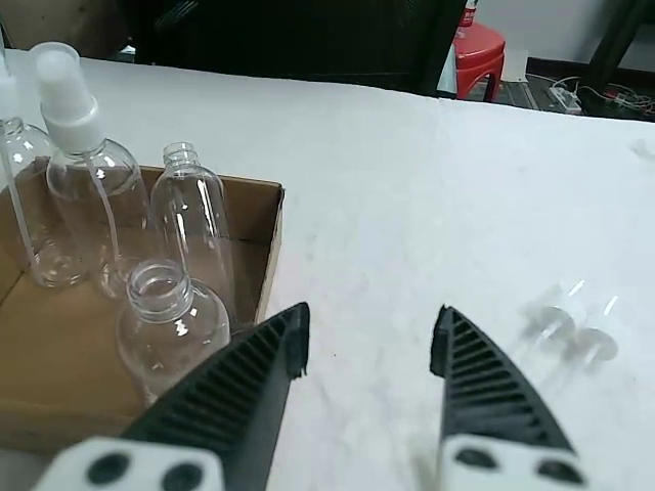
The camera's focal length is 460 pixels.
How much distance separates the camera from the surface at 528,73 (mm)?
The surface at 528,73 has a depth from the camera of 2280 millimetres.
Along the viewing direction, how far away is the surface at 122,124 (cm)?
The estimated depth of the surface at 122,124 from the camera is 41.8 centimetres.
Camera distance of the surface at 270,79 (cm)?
From where the picture was taken, the surface at 270,79 is about 50.1 centimetres away.
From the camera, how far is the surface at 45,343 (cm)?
Relative to the camera, the surface at 45,343 sits at a depth of 26.1 centimetres.
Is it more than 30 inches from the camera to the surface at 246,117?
No.
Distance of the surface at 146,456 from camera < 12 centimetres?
Yes.
